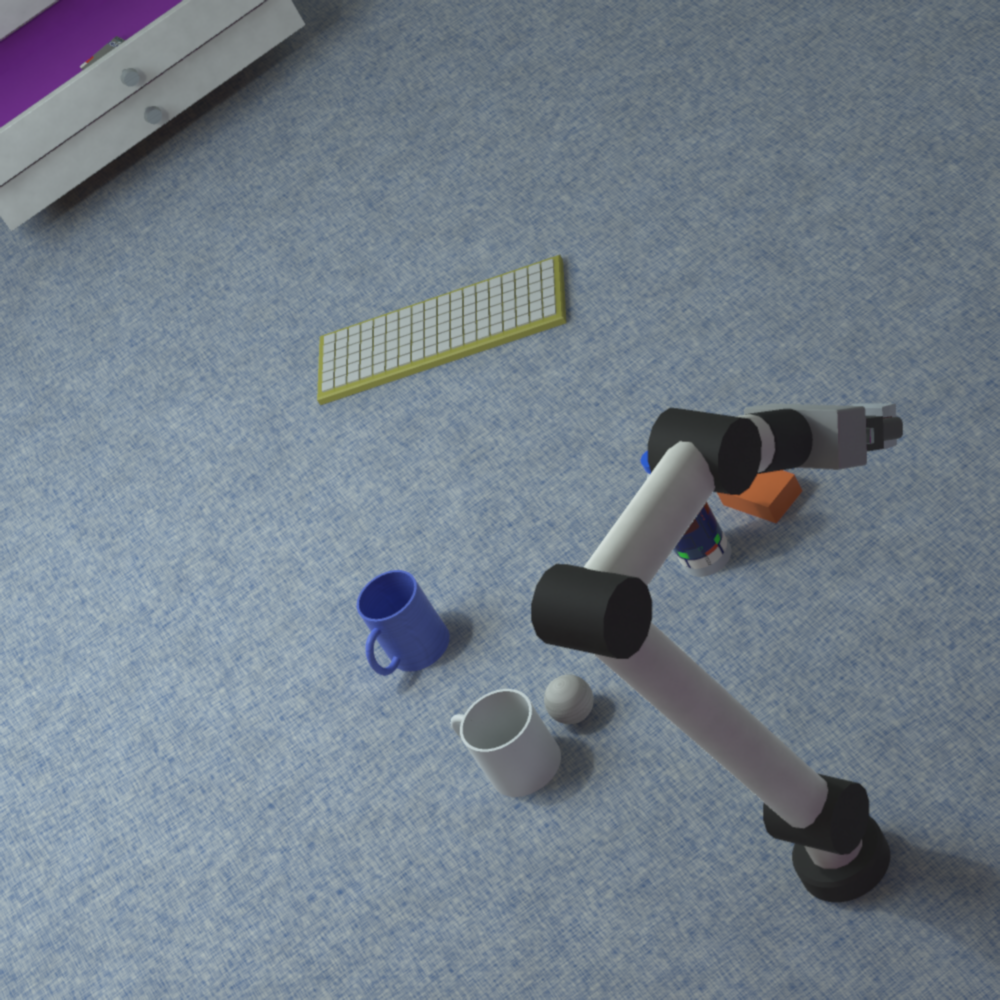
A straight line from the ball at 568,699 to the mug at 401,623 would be 0.26 meters long.
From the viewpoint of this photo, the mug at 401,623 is 3.45 meters away.
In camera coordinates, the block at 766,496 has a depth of 3.42 meters.
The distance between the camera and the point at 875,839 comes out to 3.01 meters.
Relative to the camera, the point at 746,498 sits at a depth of 3.43 meters.
